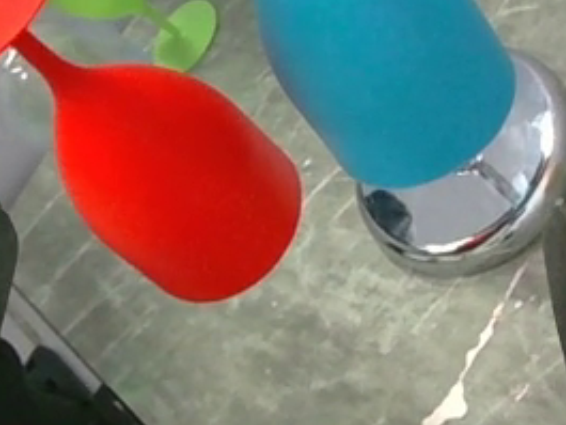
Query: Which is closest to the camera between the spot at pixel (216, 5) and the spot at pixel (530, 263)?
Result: spot at pixel (530, 263)
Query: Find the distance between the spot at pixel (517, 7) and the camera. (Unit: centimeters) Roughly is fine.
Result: 59
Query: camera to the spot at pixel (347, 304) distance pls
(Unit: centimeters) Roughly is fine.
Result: 58
